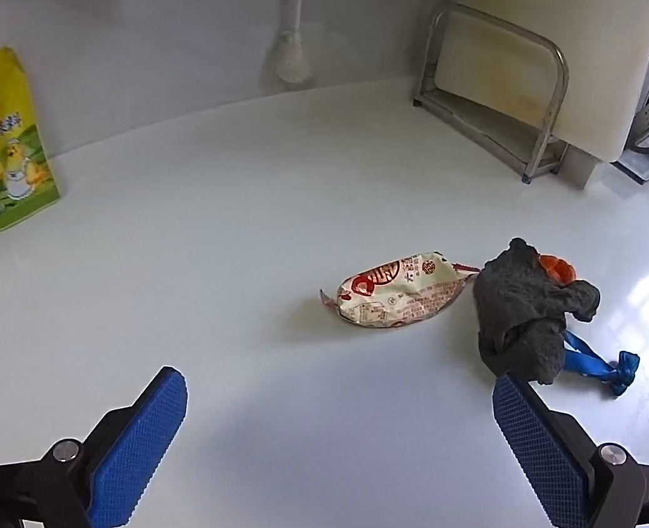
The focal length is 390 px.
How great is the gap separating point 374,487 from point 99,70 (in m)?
0.42

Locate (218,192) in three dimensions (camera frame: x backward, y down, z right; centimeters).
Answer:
(-34.8, -6.7, -10.0)

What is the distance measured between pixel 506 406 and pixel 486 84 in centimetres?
42.9

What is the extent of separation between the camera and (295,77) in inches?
16.17

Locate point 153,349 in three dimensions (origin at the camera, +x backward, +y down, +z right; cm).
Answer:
(-23.1, 5.6, -11.3)

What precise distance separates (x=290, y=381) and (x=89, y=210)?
0.863ft

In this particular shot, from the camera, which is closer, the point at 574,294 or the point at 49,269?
the point at 574,294

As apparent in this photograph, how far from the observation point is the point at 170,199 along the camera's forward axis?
33.9cm

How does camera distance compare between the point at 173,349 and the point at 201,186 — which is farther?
the point at 201,186

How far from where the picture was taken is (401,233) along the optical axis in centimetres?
32.1

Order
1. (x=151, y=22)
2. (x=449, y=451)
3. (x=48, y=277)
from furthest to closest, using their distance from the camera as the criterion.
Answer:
(x=151, y=22)
(x=48, y=277)
(x=449, y=451)

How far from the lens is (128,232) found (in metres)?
0.30

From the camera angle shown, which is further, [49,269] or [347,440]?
[49,269]

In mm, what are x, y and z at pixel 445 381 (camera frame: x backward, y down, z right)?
(-228, 75, 77)

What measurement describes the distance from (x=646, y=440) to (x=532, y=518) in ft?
0.40

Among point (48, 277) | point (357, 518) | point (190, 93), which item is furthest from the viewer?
point (190, 93)

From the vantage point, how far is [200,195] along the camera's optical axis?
343 millimetres

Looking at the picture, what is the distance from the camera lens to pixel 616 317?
0.27m

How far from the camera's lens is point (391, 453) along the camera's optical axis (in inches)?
7.70

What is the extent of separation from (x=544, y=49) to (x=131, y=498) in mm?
460

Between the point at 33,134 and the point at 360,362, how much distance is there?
0.37m

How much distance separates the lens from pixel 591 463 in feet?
0.20

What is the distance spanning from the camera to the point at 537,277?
261 millimetres
